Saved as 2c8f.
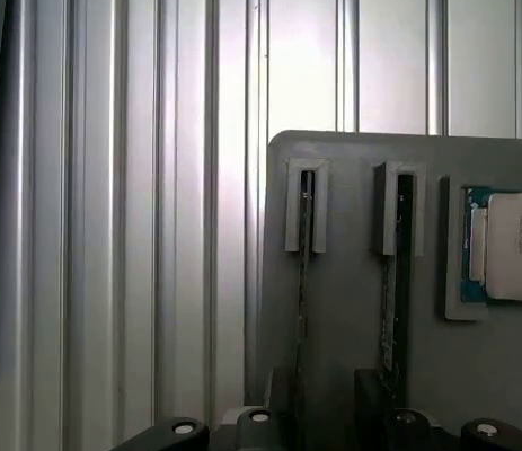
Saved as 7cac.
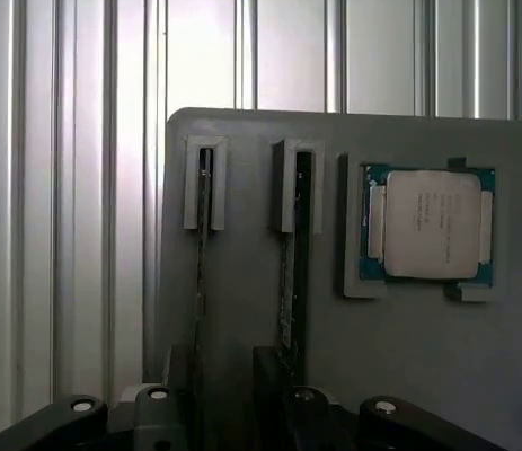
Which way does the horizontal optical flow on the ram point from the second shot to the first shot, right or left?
right
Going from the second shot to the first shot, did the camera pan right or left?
left
